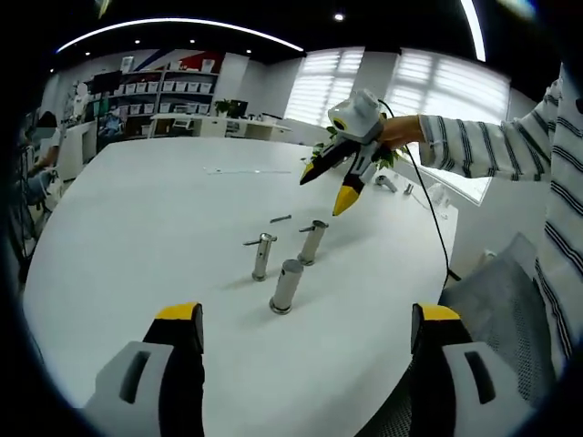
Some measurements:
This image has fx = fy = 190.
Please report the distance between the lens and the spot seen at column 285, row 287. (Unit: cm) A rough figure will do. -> 17 cm
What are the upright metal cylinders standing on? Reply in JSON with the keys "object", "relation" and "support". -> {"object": "upright metal cylinders", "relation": "on", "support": "white table"}
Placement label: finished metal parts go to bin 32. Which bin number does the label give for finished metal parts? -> Bin 32
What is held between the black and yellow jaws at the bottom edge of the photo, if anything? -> Nothing is held between those jaws; they are open and empty.
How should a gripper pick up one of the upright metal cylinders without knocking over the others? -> Close the jaws gently around its sides and lift it straight up, keeping clear of the neighbouring cylinders.
